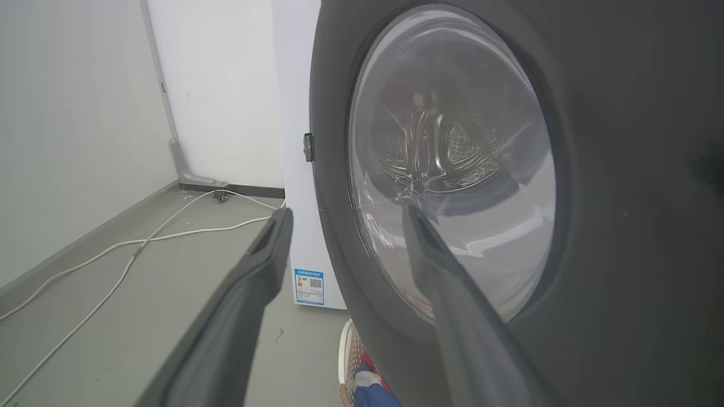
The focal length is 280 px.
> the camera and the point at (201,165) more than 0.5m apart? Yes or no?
Yes.
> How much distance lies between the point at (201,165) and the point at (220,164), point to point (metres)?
0.091
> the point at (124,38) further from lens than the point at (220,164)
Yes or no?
No.
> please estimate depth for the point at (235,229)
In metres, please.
1.029
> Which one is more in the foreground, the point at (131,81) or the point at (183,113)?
point at (131,81)
